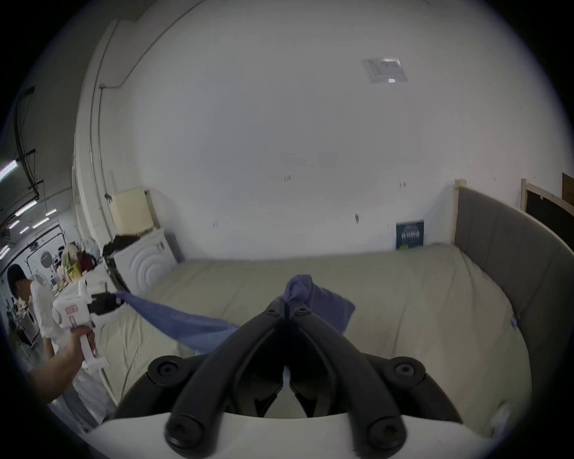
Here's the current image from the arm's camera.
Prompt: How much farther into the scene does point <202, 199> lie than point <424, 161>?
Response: 20.5 in

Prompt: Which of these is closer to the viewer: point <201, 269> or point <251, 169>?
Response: point <251, 169>

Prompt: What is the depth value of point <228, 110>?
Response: 33.0 in

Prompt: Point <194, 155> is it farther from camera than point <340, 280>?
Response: yes

